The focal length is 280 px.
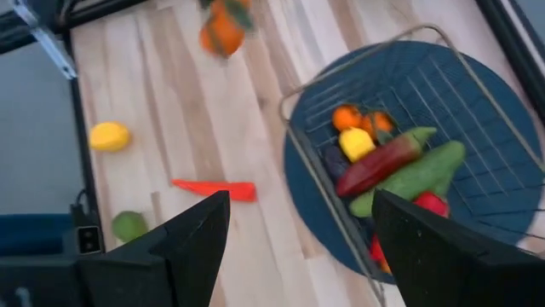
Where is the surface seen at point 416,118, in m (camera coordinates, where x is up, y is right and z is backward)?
(0.058, 0.223, -0.438)

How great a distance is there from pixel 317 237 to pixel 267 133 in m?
0.185

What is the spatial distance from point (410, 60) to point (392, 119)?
4.55 inches

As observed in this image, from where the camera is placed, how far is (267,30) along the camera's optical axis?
50.3 centimetres

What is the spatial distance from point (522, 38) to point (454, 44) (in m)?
0.091

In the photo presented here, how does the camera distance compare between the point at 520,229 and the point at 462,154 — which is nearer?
the point at 462,154

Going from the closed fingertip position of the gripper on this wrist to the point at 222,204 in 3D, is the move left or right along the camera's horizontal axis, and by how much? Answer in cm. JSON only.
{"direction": "left", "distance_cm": 2.9}

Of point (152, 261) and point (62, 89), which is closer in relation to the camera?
point (152, 261)

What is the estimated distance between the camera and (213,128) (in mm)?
482

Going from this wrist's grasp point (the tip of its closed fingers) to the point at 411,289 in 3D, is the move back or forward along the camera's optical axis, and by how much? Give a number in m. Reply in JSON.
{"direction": "back", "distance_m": 0.028}

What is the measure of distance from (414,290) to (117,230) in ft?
1.513

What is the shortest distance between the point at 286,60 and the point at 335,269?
1.164 feet

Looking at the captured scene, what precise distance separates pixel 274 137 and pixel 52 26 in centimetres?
48.4

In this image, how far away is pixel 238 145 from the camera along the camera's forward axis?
1.543 ft

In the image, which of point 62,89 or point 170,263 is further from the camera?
point 62,89

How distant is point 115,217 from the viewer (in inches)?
17.38

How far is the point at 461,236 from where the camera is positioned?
0.224ft

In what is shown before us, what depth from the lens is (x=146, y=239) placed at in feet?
0.215

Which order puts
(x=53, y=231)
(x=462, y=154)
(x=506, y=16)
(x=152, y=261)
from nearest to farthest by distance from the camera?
(x=152, y=261) < (x=462, y=154) < (x=506, y=16) < (x=53, y=231)

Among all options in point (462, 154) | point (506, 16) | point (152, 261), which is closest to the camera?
point (152, 261)

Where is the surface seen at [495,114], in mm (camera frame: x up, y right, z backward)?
(62, 336, -420)

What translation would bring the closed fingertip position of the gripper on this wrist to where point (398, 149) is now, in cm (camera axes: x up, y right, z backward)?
(2.5, 15.2, -25.6)

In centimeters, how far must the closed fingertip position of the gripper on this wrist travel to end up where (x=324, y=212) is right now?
33.2

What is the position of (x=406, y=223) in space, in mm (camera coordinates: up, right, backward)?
(-21, 39, -82)

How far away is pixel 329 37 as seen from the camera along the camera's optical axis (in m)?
0.485

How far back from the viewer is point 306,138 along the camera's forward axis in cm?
45.3

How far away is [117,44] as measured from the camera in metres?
0.539
